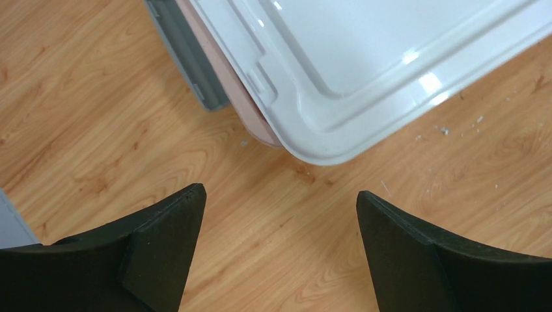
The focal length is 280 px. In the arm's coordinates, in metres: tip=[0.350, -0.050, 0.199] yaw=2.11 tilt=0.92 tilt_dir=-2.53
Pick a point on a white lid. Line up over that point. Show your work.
White lid: at (347, 65)
Going straight down, the gripper lands at: (296, 181)
Gap right in the image ≈ 0.037 m
Gap up in the image ≈ 0.073 m
Image right, in the arm's axes = (cos(yaw), sin(yaw)) = (cos(2.11), sin(2.11)) = (-0.513, 0.858)
Image up, in the arm's axes = (-sin(yaw), cos(yaw)) = (-0.858, -0.513)
Move = gap right * image right + gap up * image up = 0.037 * (-0.513, 0.858) + 0.073 * (-0.858, -0.513) = (-0.082, -0.006) m
Goal = tip + move = (0.350, -0.050) + (-0.082, -0.006) = (0.268, -0.056) m
Distance to move = sqrt((-0.082)^2 + (-0.006)^2) = 0.082 m
Lined up to begin with (within 0.02 m)? 0.082 >= 0.02, so no
